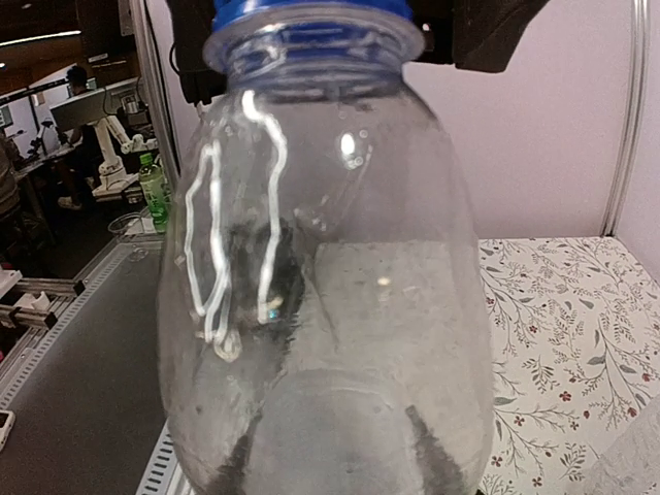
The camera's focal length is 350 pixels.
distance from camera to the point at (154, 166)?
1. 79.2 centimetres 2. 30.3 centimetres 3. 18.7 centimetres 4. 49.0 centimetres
1

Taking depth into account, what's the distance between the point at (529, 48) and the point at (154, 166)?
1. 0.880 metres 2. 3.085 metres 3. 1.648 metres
1

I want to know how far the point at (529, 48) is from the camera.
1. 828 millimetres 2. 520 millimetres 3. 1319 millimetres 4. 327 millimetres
2

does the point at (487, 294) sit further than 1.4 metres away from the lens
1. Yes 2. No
2

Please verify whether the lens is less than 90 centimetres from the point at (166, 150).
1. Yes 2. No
1

